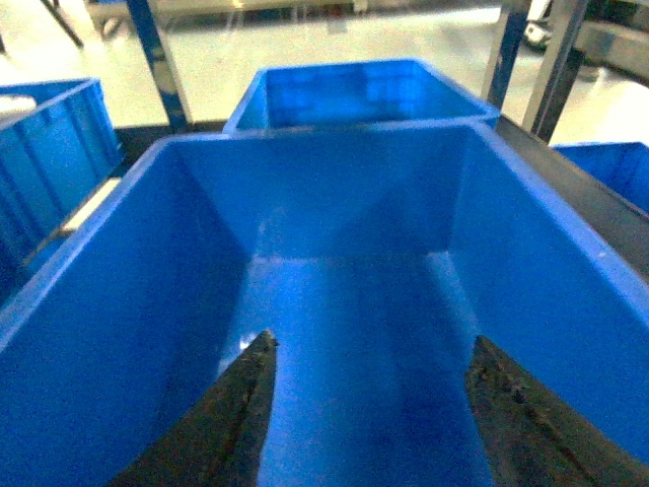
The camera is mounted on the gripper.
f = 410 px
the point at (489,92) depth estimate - 82.5 cm
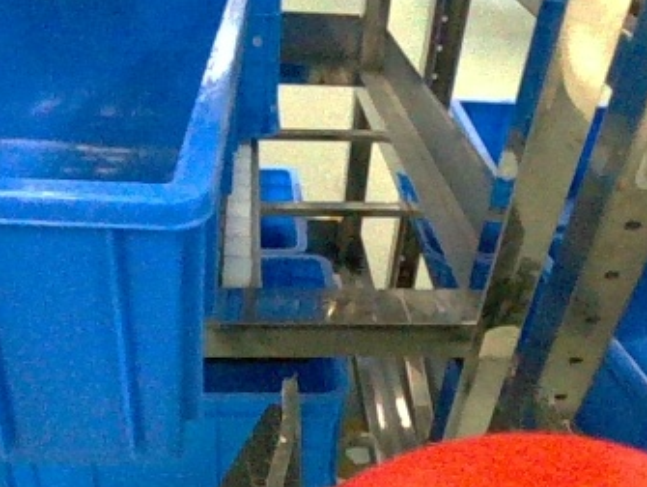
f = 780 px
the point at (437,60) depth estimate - 116.1 cm
